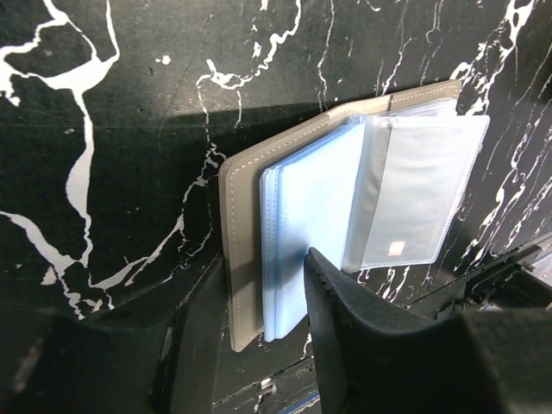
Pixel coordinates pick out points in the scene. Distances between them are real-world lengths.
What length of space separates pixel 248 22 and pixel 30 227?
95mm

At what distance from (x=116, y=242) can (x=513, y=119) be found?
28.1 cm

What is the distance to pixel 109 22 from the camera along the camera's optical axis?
0.09 m

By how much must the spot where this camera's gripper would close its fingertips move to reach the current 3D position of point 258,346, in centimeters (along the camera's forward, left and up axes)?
(6.4, 0.5, -6.8)

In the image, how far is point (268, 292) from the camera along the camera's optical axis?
0.466ft

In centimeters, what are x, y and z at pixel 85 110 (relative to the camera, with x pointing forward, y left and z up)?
(9.7, 5.3, 2.8)

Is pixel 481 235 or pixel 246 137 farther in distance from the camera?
pixel 481 235

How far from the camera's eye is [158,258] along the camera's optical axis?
137mm

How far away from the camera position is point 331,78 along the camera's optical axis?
13.9 centimetres

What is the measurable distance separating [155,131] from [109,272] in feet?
0.19

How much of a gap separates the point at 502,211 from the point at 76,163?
38.3cm

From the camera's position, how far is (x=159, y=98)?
106mm

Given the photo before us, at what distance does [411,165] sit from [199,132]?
0.10 metres

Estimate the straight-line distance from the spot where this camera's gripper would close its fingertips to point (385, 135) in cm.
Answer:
7.4

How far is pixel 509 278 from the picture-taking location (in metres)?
0.45

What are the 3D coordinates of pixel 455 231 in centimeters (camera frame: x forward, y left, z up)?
(29.8, -16.5, -2.0)

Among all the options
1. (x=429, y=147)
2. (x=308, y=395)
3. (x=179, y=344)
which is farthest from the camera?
(x=308, y=395)

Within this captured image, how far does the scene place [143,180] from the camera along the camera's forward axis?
0.12 metres

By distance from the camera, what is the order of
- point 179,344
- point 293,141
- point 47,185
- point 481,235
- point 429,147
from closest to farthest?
point 179,344, point 47,185, point 293,141, point 429,147, point 481,235

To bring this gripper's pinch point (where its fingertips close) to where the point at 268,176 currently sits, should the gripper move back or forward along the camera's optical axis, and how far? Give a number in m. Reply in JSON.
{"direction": "back", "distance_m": 0.035}

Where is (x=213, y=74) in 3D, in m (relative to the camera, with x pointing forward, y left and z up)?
(0.112, 0.019, 0.045)

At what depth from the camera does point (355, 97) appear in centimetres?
15.2

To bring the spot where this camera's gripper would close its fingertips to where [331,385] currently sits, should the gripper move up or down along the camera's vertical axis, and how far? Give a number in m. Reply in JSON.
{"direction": "down", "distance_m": 0.024}

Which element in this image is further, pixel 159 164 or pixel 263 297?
pixel 263 297

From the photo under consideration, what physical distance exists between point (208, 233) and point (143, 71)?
0.07 metres

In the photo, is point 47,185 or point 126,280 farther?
point 126,280

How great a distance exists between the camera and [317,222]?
0.15 metres
